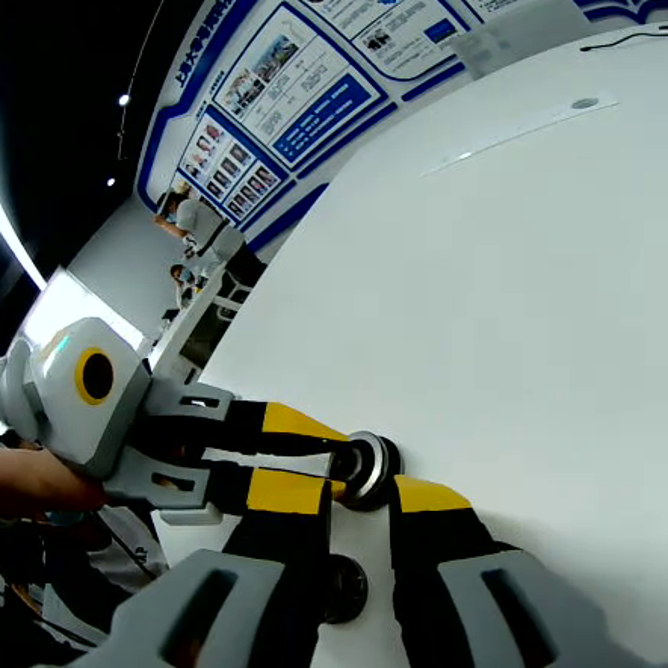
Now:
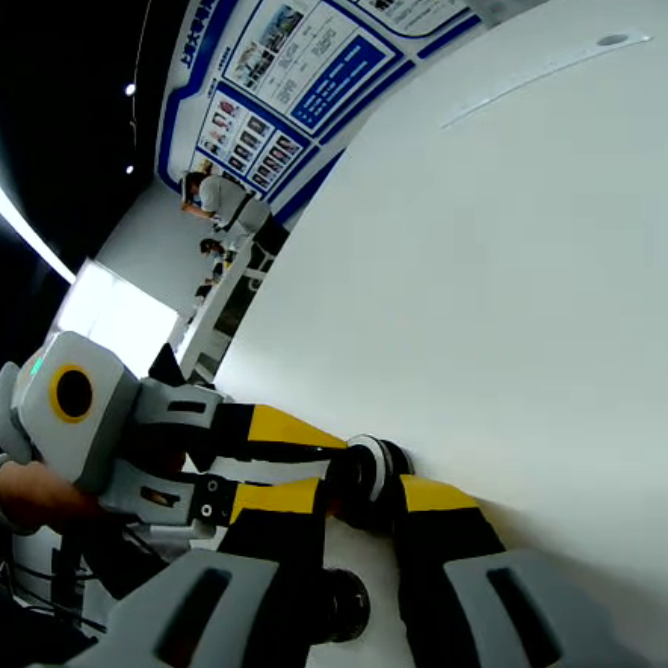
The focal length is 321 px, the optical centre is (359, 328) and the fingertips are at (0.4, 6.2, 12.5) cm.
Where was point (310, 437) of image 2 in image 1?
[317, 430]
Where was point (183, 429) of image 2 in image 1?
[196, 421]
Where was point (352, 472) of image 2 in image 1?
[352, 461]
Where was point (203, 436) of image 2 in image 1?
[216, 428]
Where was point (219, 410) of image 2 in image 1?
[232, 406]
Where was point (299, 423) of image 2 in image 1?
[307, 419]
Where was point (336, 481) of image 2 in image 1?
[337, 470]
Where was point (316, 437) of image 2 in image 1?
[322, 431]
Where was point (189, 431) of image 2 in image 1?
[203, 423]
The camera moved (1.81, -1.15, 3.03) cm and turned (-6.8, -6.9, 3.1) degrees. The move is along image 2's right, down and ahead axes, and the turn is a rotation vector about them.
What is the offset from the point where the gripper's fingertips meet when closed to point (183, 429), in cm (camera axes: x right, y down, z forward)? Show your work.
Match in image 1: (196, 421)
Lens distortion: large, but it mostly cancels out here
Without the rotation = (196, 421) rotated by (6.8, 6.9, -3.1) degrees = (249, 384)
Parallax in x = 249 − 183 = 66 px
Pixels from centre = 249 − 359 = -110 px
Depth = (focal length × move right − pixels from centre × move ahead) ÷ parallax = (321 × 1.81 − (-110) × 3.03) ÷ 66 = (581.01 − (-333.3)) ÷ 66 = 914.31 ÷ 66 = 13.9 cm
Right of the camera ≈ -9.0 cm
Down from the camera ≈ 5.1 cm
Offset = (right, down, depth) − fingertips = (-9.0, 5.1, 13.9) − (0.4, 6.2, 12.5) = (-9.4, -1.1, 1.4) cm
Between the fingers? no
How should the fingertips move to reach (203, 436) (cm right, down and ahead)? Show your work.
Match in image 1: (216, 428)
Lens distortion: large, but it mostly cancels out here
Without the rotation = (216, 428) rotated by (6.8, 6.9, -3.1) degrees = (268, 390)
Parallax in x = 268 − 203 = 65 px
Pixels from centre = 268 − 359 = -91 px
Depth = (focal length × move right − pixels from centre × move ahead) ÷ parallax = (321 × 1.81 − (-91) × 3.03) ÷ 65 = (581.01 − (-275.73)) ÷ 65 = 856.74 ÷ 65 = 13.2 cm
Right of the camera ≈ -7.4 cm
Down from the camera ≈ 5.0 cm
Offset = (right, down, depth) − fingertips = (-7.4, 5.0, 13.2) − (0.4, 6.2, 12.5) = (-7.8, -1.2, 0.7) cm
Between the fingers? no
